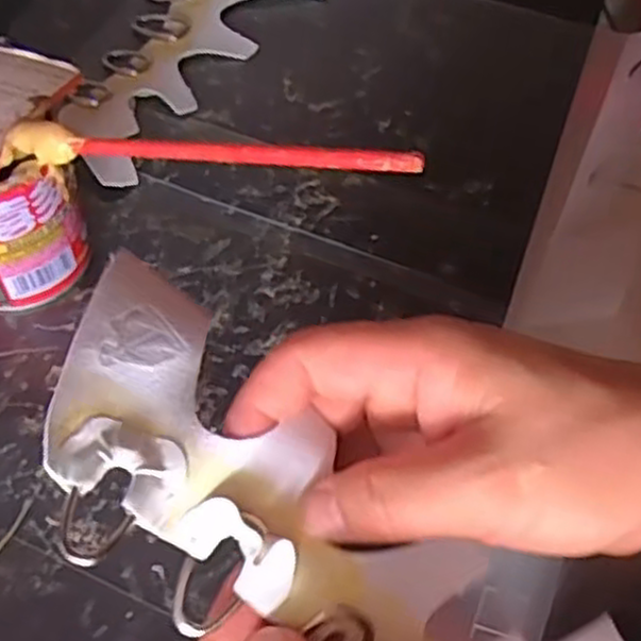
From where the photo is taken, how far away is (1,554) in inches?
11.10

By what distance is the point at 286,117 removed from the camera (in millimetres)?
414

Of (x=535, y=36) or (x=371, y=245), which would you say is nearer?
(x=371, y=245)

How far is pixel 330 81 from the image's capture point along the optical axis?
0.43 metres

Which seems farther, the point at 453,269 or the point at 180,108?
the point at 180,108

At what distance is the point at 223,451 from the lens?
214 mm

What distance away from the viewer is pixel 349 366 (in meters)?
0.21

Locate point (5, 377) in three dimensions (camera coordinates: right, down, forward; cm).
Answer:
(-12.8, 2.3, 32.4)

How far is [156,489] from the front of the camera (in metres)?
0.21

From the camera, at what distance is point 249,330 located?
1.109 feet

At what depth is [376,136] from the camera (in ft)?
1.35

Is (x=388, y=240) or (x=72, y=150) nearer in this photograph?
(x=72, y=150)

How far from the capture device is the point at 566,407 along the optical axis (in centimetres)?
19.2

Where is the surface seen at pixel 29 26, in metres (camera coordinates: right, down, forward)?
(-0.158, -0.160, 0.436)

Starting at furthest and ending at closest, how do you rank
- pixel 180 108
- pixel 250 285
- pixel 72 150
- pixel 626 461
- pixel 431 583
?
1. pixel 180 108
2. pixel 250 285
3. pixel 72 150
4. pixel 431 583
5. pixel 626 461

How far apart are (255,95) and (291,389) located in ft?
0.81

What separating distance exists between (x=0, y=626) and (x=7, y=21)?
325mm

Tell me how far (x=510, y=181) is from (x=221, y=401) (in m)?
0.18

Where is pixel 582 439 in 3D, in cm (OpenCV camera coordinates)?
(6.1, 2.8, 18.9)

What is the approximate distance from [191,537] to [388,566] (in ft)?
0.17

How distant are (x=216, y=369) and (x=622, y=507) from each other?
179 mm

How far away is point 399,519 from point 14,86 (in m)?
0.23

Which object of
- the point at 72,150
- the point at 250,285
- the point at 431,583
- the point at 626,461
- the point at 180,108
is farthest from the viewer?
the point at 180,108
